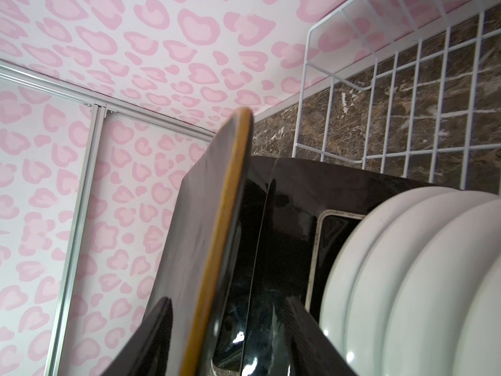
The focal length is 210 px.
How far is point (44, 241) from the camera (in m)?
0.591
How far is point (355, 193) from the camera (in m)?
0.171
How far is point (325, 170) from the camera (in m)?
0.176
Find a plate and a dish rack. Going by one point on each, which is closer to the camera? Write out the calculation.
Plate: pixel (408, 233), depth ≈ 14.2 cm
Dish rack: pixel (370, 159), depth ≈ 32.3 cm
Comparison: 14.2 < 32.3
Closer to the camera: plate
